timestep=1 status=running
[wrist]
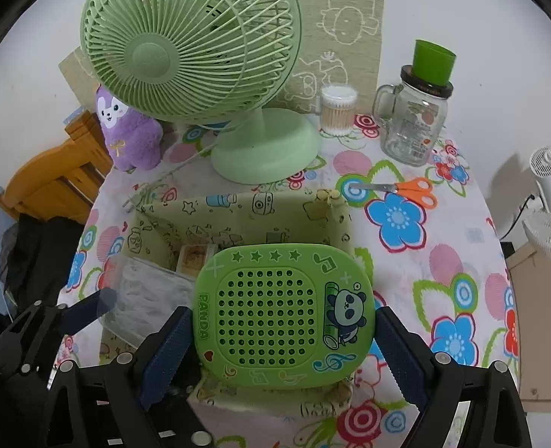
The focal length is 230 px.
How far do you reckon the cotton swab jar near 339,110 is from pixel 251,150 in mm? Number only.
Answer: 145
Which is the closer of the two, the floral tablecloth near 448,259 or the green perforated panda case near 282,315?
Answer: green perforated panda case
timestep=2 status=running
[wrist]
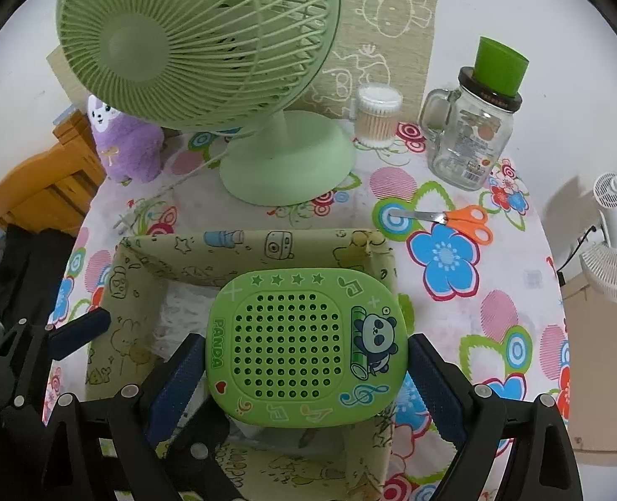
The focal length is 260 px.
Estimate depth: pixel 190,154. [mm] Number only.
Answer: 350
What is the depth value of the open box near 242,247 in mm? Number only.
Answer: 153
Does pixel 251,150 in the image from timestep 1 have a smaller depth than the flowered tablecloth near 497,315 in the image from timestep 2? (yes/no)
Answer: no
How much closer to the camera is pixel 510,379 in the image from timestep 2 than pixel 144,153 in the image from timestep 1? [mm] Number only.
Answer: 184
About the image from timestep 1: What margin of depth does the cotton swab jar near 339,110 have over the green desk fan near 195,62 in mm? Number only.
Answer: 177
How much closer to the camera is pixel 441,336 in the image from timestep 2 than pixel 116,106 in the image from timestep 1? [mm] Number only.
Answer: 83
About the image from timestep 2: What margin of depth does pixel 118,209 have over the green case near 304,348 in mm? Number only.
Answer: 211
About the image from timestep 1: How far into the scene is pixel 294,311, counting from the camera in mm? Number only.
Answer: 104
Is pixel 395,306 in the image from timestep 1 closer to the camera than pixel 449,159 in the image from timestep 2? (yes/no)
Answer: yes
